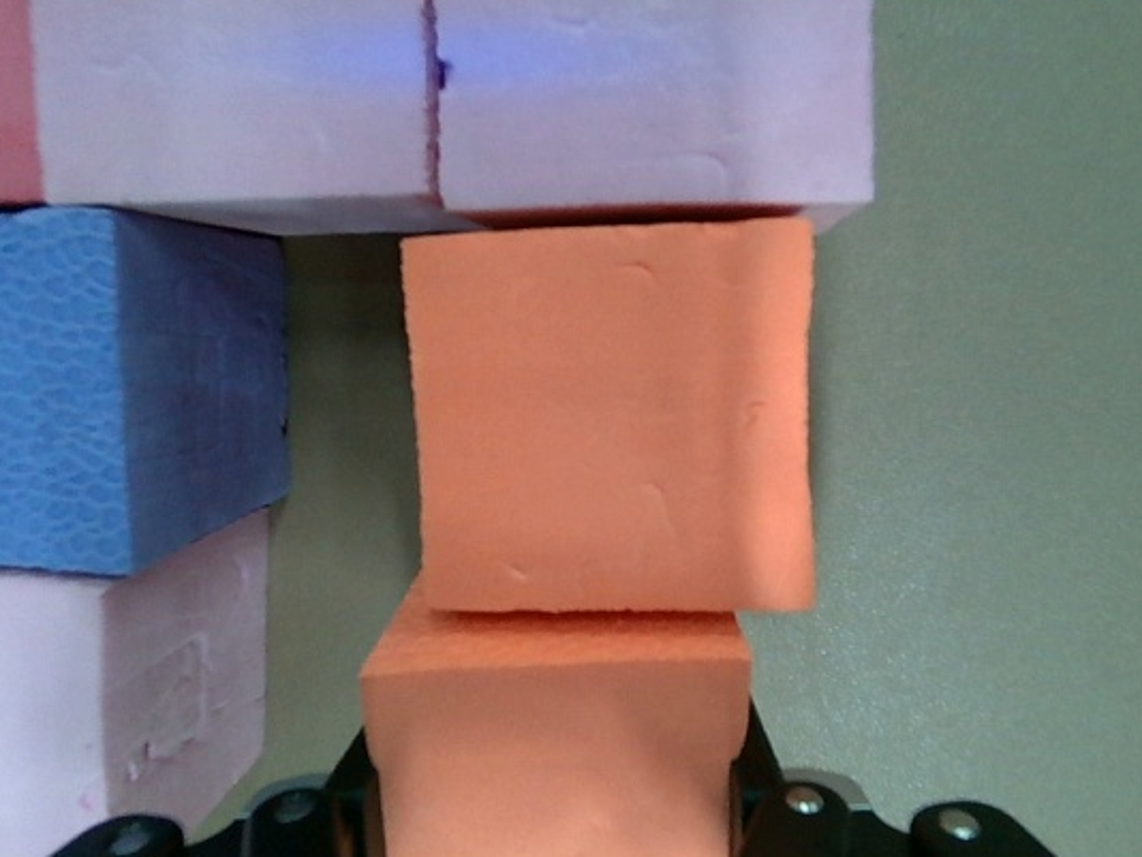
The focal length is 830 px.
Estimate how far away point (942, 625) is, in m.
0.185
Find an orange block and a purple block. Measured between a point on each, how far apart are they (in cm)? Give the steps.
Orange block: pixel (554, 766), depth: about 12.4 cm
Purple block: pixel (107, 383), depth: about 12.9 cm
Gap in the image plane: about 9.1 cm
Depth gap = 12.9 - 12.4 = 0.5 cm
Total distance = sqrt(gap in the image plane^2 + depth gap^2) = sqrt(9.1^2 + 0.5^2) = 9.1 cm
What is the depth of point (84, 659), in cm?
13.6
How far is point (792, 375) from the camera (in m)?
0.122
